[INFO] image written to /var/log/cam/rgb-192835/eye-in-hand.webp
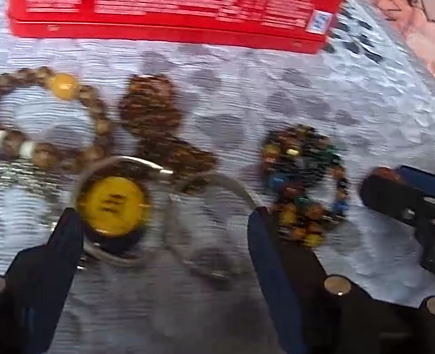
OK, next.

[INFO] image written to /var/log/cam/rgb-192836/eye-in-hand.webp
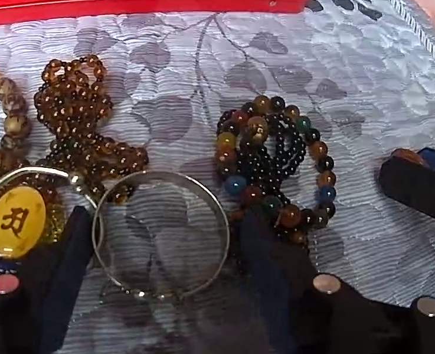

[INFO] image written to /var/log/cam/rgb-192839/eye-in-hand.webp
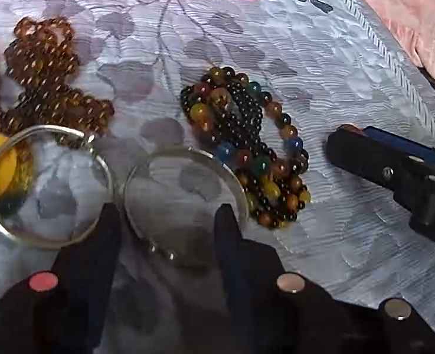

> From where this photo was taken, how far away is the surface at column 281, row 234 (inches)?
5.9 in
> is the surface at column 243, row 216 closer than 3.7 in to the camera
no
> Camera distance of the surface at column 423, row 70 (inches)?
35.9 in
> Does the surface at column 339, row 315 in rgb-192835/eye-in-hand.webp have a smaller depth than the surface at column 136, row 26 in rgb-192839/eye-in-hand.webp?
yes
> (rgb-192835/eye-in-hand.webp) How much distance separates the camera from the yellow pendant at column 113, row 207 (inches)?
5.6 in
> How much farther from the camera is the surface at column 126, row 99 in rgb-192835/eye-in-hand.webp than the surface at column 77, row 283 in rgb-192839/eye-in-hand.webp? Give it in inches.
3.9 in
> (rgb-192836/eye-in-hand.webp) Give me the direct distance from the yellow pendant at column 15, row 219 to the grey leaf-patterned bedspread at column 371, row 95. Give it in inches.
7.6 in
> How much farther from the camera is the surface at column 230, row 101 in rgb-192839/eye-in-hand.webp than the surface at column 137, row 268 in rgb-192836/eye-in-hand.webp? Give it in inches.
1.6 in
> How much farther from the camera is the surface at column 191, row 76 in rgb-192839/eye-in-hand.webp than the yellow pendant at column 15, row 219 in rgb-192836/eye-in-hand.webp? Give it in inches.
2.6 in
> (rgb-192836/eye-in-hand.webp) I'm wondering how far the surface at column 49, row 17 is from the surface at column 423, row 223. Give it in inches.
9.0 in
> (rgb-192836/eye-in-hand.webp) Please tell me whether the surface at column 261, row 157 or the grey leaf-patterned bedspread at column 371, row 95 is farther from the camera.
the grey leaf-patterned bedspread at column 371, row 95
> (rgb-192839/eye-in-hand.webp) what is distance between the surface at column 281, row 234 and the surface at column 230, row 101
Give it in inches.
2.5 in
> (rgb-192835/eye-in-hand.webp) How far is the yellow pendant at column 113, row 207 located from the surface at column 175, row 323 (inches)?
2.1 in
